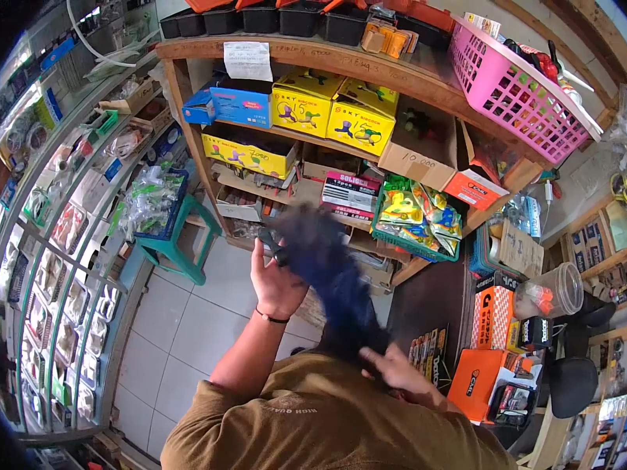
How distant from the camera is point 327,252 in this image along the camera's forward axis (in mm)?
326

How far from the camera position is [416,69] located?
0.338m

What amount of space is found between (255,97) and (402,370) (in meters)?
0.642

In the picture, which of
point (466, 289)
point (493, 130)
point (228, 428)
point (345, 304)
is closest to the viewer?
point (228, 428)

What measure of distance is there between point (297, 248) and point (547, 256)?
161.7 cm

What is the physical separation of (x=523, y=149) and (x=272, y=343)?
2.060 feet

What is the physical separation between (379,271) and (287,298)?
0.966 meters

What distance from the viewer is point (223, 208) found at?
99.4 centimetres

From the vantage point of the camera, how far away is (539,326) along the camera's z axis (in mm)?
382

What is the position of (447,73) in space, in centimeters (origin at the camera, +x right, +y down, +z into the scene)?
(29.2, -36.6, 38.7)

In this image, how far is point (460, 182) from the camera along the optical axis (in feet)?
1.701

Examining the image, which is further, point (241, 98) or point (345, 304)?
point (241, 98)

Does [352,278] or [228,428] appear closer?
[228,428]

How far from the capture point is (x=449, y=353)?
594 millimetres

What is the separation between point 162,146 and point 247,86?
988mm

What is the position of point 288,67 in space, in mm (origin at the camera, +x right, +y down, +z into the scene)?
(-73, -440, 521)

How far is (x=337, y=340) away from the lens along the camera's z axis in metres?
0.331

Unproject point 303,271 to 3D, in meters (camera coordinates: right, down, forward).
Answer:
(-0.014, 0.051, 0.340)

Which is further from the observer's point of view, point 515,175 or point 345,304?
point 515,175

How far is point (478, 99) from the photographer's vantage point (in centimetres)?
28.5

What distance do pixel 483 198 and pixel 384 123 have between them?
336 millimetres

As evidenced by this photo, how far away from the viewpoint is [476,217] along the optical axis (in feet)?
1.975

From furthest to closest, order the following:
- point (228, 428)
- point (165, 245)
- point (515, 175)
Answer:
point (165, 245) → point (515, 175) → point (228, 428)
